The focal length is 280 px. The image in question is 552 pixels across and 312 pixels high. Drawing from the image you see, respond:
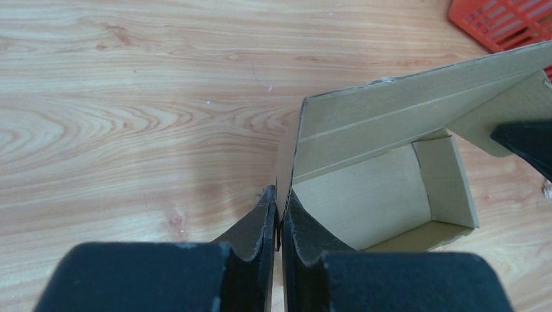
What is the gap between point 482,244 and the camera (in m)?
0.339

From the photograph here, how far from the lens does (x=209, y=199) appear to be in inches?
9.95

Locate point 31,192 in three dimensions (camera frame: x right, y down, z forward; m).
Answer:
(-0.192, 0.026, 0.214)

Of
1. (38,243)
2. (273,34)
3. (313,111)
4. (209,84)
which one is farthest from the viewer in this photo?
(273,34)

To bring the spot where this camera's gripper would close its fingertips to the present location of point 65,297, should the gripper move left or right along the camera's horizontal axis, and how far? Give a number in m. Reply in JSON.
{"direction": "left", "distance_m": 0.021}

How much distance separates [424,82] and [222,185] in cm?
18.9

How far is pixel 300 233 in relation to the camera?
8.5 centimetres

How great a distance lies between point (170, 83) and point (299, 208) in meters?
0.204

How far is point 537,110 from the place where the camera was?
18.4 cm

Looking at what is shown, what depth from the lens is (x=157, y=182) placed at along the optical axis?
0.242 m

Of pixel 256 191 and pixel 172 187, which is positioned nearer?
pixel 172 187

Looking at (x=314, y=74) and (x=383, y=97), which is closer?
(x=383, y=97)

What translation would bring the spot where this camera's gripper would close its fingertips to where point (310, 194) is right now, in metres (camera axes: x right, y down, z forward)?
(0.030, 0.017, 0.127)

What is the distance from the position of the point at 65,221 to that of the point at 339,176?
0.786 feet

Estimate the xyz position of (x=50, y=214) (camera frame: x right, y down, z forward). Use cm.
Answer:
(-17.8, 4.3, 21.5)

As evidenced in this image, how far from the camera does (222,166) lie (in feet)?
0.857

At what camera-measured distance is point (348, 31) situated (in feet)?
1.087

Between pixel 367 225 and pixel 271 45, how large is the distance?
214 millimetres

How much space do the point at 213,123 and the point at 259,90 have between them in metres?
0.058

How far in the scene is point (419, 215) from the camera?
0.313 m

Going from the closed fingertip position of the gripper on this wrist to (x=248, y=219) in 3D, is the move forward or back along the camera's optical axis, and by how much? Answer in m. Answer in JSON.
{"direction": "back", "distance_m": 0.051}

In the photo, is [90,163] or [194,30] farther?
[194,30]

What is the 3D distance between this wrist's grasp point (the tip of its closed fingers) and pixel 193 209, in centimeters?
12.7

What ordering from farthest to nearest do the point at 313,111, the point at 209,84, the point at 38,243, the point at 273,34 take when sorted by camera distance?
1. the point at 273,34
2. the point at 209,84
3. the point at 38,243
4. the point at 313,111

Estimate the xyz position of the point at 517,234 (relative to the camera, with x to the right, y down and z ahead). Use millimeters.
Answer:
(306, 98, 359)

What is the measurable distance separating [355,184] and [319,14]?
199mm

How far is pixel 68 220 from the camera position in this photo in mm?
218
